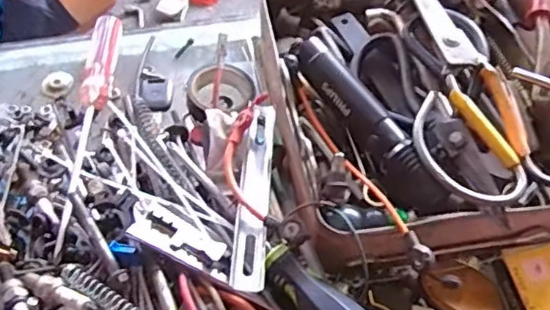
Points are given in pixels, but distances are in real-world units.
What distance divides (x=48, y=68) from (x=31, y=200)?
140 mm

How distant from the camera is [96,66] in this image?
0.488m

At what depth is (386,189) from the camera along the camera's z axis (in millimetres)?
408

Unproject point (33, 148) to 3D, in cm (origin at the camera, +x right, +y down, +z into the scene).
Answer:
(-19.6, -0.5, 46.0)

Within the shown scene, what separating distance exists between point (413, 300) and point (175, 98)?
25.0cm

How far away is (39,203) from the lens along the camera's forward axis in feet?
1.391

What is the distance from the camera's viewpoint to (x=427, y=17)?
0.441m

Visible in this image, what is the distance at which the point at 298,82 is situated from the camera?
0.440 metres

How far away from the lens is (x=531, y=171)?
380mm

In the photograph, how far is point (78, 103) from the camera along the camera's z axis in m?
0.475

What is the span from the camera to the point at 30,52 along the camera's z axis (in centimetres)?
53.0

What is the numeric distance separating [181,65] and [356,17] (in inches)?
6.22

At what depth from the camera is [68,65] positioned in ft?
1.687

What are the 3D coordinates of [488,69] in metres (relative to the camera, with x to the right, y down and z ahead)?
(0.144, -0.057, 0.412)

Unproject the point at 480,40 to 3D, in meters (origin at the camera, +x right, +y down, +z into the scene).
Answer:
(0.146, -0.081, 0.435)
